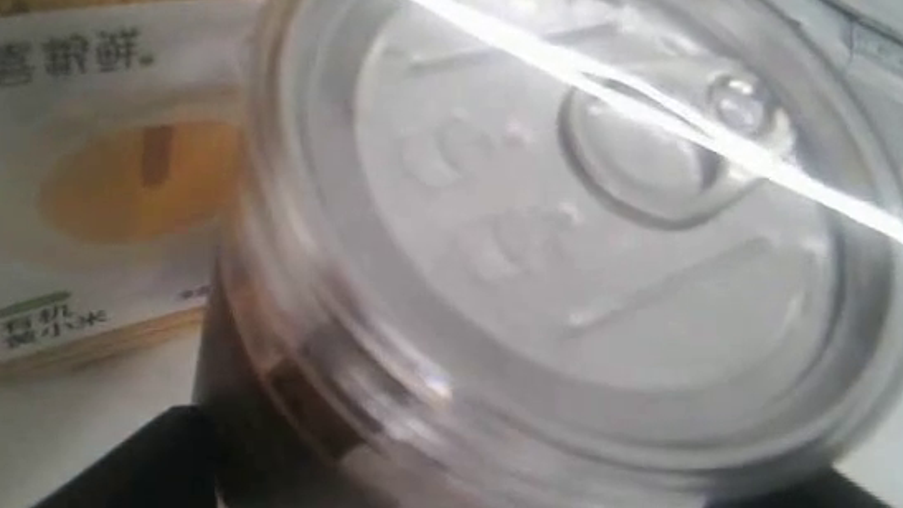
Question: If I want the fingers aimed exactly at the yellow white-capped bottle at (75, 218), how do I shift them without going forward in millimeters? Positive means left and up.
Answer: +63, +29

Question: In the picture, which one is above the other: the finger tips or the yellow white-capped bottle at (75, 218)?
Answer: the yellow white-capped bottle at (75, 218)

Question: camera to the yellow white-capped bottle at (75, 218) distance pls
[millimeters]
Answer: 133

